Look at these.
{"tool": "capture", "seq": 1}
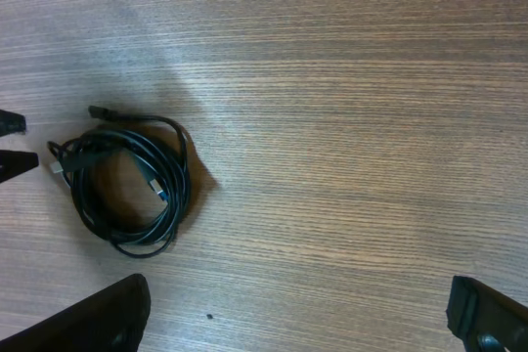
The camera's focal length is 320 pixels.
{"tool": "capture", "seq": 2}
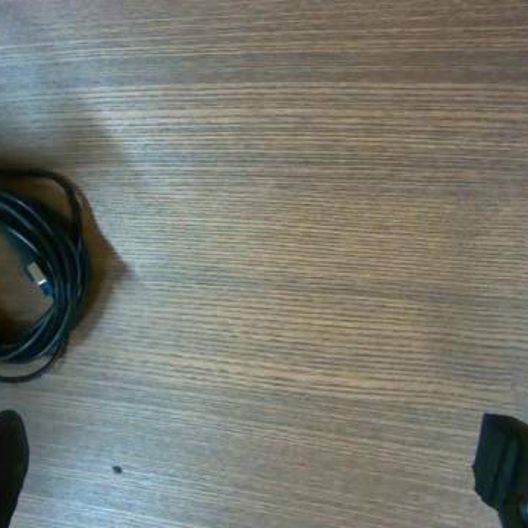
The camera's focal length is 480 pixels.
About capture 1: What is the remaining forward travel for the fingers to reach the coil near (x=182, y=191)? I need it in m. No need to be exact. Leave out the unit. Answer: 0.15
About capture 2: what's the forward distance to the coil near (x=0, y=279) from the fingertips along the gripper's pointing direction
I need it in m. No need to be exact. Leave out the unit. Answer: 0.17
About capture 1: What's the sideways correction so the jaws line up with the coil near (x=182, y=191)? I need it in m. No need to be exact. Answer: left 0.10
